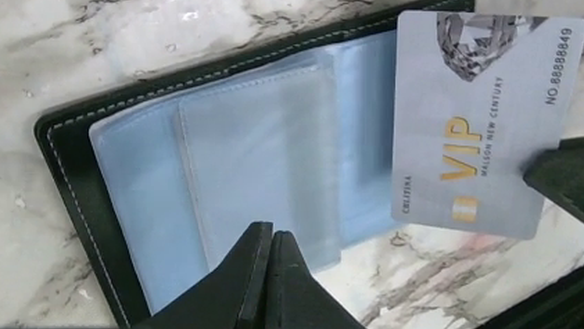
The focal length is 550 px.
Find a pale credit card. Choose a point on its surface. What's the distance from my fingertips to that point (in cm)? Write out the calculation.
Where the fingertips would meet: pixel (267, 243), depth ~ 14.9 cm
Pale credit card: pixel (483, 81), depth ~ 17.2 cm
Forward = object depth - fingertip depth = 17.2 - 14.9 = 2.3 cm
Right of the fingertips ~ 6.7 cm
Down from the fingertips ~ -4.8 cm
Straight-line distance = sqrt(forward**2 + right**2 + down**2) = sqrt(2.3**2 + 6.7**2 + (-4.8)**2) = 8.6 cm
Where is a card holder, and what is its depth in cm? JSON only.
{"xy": [357, 49], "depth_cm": 18.3}
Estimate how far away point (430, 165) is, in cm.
19.6
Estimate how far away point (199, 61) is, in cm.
16.7
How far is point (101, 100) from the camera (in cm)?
15.3
